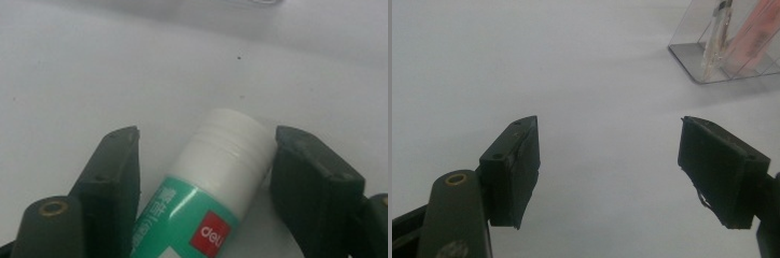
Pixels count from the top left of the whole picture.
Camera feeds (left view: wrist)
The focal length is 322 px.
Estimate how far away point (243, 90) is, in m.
0.124
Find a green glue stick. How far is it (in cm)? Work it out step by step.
Location: (196, 221)
Edge pixels: (146, 206), (219, 251)
Apparent size = sqrt((219 - 146)^2 + (251 - 206)^2) = 86 px
Actual size ≈ 2.2 cm
Depth = focal length * actual size / apparent size = 322 * 2.2 / 86 = 8.2 cm
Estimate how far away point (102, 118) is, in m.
0.125
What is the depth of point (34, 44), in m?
0.145
